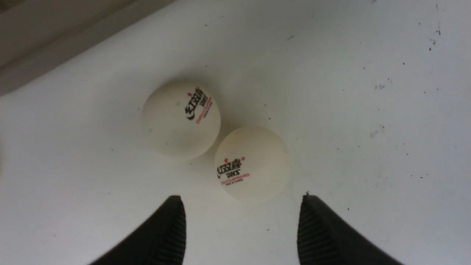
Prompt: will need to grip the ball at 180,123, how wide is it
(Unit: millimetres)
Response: 37 millimeters, roughly.

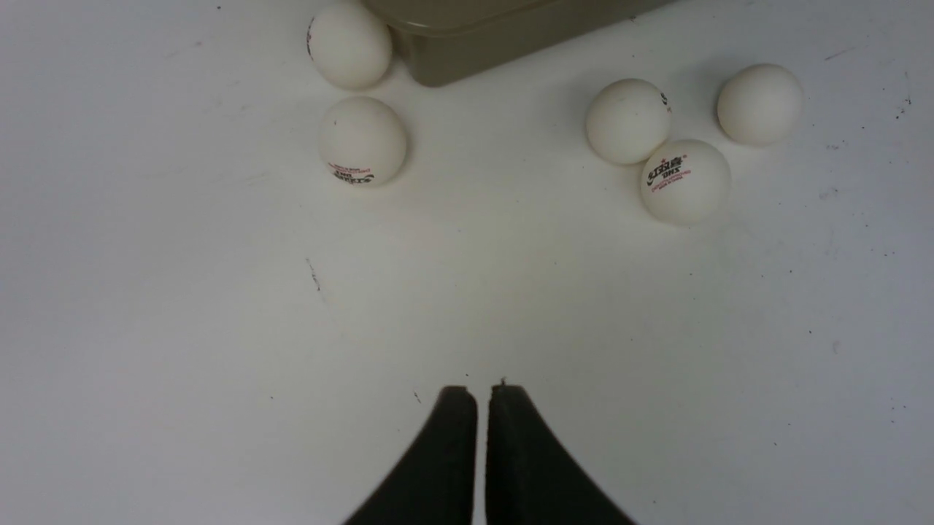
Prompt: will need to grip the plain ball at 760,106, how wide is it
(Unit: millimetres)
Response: 39 millimeters, roughly.

